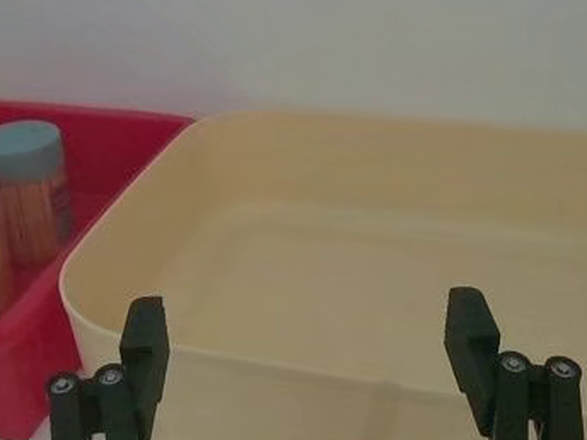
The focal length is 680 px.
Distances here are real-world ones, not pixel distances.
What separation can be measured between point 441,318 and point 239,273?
0.416 feet

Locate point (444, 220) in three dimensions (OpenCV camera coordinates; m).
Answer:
(0.105, 0.000, 0.476)

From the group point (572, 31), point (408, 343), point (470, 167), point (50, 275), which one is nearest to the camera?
point (50, 275)

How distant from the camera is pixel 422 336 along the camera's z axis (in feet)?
1.265

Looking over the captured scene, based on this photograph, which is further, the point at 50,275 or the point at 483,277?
the point at 483,277

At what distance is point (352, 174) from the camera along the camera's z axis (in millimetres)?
475

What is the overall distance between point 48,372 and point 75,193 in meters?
0.228

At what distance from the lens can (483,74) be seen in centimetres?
44.3

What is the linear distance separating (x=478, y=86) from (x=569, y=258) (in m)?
0.128

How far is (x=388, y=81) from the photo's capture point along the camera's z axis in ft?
1.498

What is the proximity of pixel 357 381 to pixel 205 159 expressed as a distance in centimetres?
25.6

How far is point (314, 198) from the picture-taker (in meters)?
0.488

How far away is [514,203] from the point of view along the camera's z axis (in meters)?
0.462

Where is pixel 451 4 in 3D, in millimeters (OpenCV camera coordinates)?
(101, -138, 424)

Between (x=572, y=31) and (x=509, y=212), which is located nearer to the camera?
(x=572, y=31)

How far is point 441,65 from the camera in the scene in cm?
44.4

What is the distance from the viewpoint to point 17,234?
0.420 m

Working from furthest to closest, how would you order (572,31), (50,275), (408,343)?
1. (572,31)
2. (408,343)
3. (50,275)

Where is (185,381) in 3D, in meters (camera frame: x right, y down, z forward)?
(-0.041, 0.060, 0.257)

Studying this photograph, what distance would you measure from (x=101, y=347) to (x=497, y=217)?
0.300m

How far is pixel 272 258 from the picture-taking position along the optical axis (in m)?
0.449

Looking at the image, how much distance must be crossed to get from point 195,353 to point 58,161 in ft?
0.721

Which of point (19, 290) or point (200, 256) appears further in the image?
point (200, 256)
